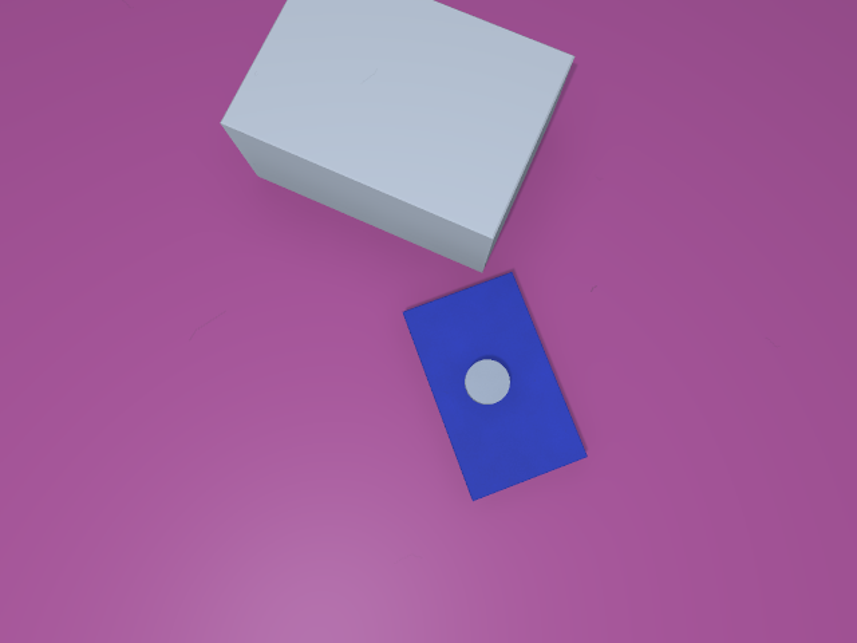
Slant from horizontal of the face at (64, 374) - 0°
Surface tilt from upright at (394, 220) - 0°
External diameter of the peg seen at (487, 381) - 21 mm
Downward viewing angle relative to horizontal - 80°
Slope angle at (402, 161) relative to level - 0°
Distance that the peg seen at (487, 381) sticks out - 6 mm
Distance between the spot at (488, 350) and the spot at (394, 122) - 112 mm
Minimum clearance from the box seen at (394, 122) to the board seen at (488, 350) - 6 mm
